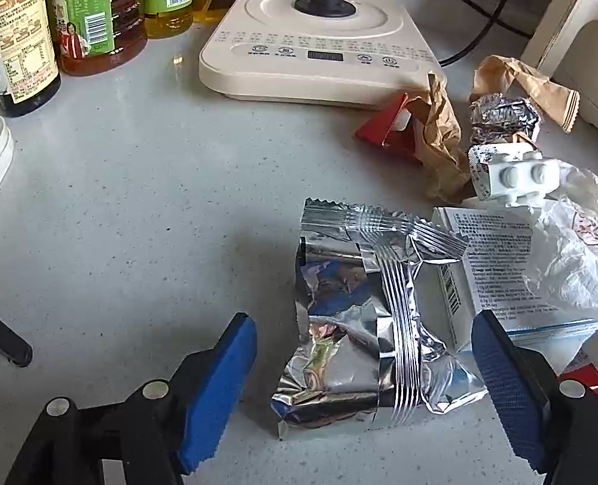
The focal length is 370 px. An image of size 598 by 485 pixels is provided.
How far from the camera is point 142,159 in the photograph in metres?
0.191

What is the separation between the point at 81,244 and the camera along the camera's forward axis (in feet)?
0.511

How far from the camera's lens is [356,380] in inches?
4.04

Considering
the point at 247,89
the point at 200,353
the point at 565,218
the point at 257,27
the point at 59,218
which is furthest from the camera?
the point at 257,27

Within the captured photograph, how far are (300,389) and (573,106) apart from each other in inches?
9.15

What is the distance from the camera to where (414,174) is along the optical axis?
19.6 centimetres

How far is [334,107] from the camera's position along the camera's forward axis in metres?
0.229

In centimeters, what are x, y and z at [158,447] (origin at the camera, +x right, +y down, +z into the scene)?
(-3.0, 4.0, 6.1)

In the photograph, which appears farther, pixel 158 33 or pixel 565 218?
pixel 158 33

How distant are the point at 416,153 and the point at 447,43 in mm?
234

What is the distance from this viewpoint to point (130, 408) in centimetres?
7.2

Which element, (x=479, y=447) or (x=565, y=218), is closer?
(x=479, y=447)

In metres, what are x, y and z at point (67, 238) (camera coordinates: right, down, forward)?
(-0.116, -0.001, 0.157)

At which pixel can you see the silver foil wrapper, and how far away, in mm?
(362, 318), 110 mm

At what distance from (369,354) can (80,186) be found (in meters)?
0.172

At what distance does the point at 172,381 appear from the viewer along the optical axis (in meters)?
0.084

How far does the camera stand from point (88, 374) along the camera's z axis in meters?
0.122

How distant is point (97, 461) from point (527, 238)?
0.181 metres
